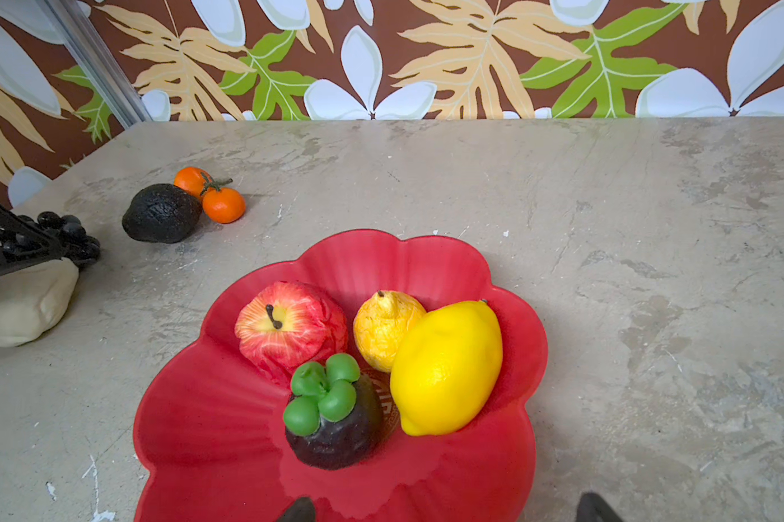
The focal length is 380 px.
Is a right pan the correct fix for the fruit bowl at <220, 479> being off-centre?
no
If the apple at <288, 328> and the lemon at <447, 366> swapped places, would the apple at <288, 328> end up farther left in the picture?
no
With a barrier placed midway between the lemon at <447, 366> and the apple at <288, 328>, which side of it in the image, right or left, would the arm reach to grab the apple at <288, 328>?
left
